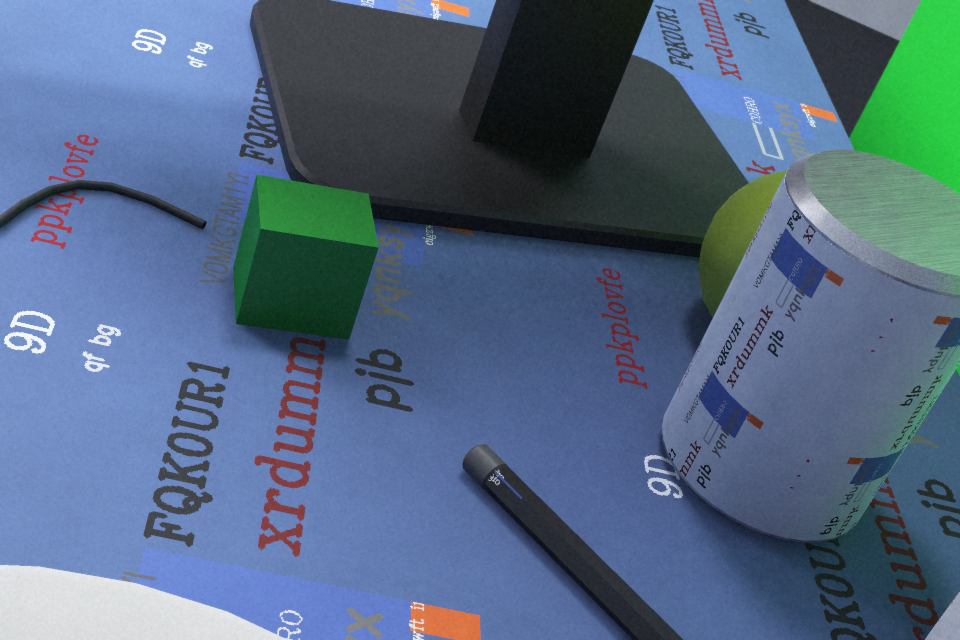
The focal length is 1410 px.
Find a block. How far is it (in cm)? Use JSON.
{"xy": [303, 258], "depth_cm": 45.2}
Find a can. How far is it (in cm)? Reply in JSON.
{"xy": [823, 348], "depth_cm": 41.6}
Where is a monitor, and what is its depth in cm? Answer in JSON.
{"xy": [499, 129], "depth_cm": 59.3}
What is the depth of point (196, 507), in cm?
39.4
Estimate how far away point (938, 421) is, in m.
0.549
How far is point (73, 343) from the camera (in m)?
0.432
